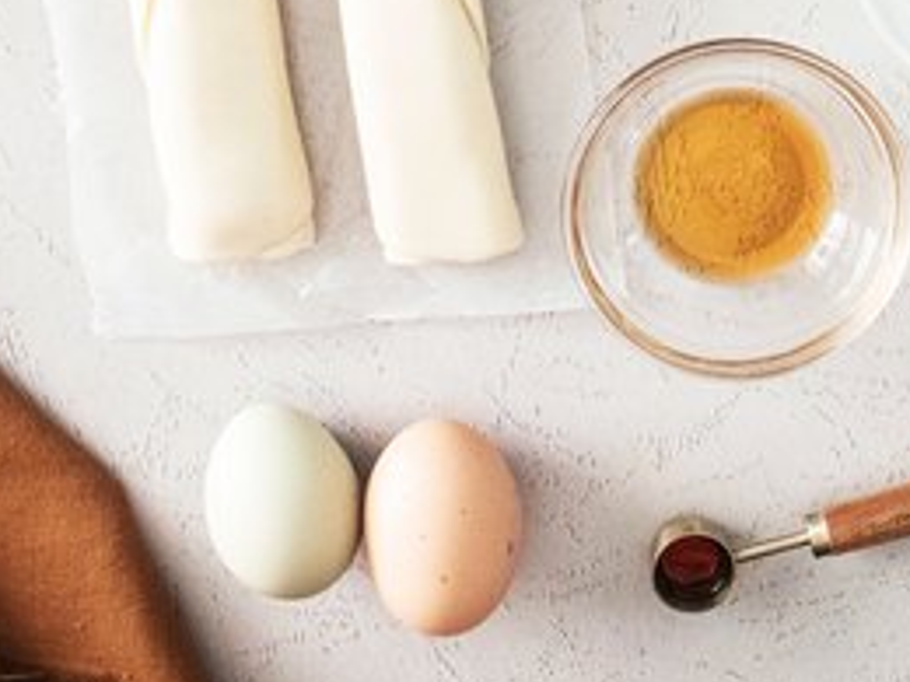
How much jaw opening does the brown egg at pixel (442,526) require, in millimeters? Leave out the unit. 39
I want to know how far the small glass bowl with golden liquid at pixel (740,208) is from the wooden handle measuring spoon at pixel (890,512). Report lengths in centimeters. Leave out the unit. 8.6
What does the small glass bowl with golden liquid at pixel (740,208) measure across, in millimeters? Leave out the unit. 87
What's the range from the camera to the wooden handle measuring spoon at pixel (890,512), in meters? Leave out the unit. 0.829
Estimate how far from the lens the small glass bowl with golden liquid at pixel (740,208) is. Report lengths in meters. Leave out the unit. 0.836
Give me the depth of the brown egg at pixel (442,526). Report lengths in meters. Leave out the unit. 0.814
